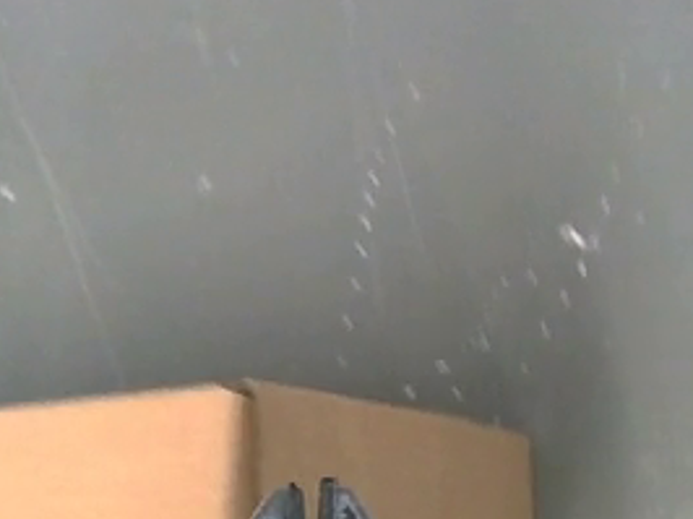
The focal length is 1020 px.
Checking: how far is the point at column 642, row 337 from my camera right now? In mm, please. 341mm
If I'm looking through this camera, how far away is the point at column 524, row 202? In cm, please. 36.8cm
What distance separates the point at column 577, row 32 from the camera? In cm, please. 37.1cm
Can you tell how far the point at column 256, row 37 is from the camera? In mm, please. 436mm
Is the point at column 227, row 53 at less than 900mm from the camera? yes
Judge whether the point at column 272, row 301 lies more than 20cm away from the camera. yes
